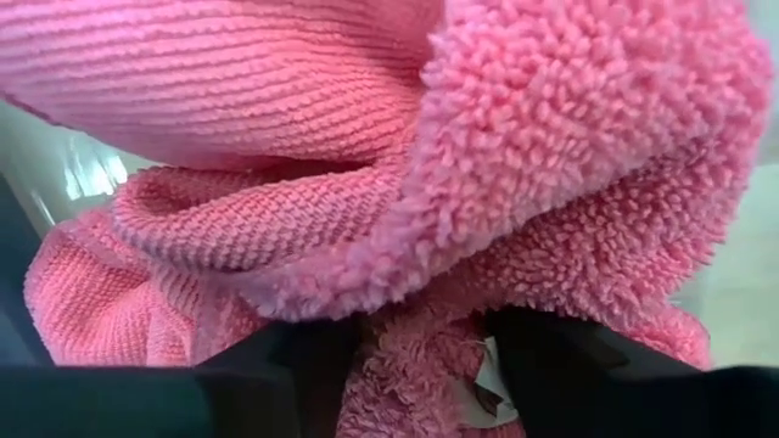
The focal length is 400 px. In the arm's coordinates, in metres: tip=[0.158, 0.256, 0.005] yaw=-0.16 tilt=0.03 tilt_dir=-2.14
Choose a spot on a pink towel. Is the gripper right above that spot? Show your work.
Pink towel: at (523, 178)
Where the gripper would land: (428, 291)
Gap right in the image ≈ 0.012 m
Gap up in the image ≈ 0.041 m
Image right, in the arm's axes = (cos(yaw), sin(yaw)) = (cos(-0.16), sin(-0.16)) = (0.987, -0.159)
Image up, in the arm's axes = (-sin(yaw), cos(yaw)) = (0.159, 0.987)
Move = gap right × image right + gap up × image up = 0.012 × (0.987, -0.159) + 0.041 × (0.159, 0.987) = (0.018, 0.039) m
Goal = tip + move = (0.158, 0.256) + (0.018, 0.039) = (0.176, 0.295) m
Length of the move = √(0.018² + 0.039²) = 0.043 m
Lined up (within 0.02 m)? 0.043 ≥ 0.02, so no
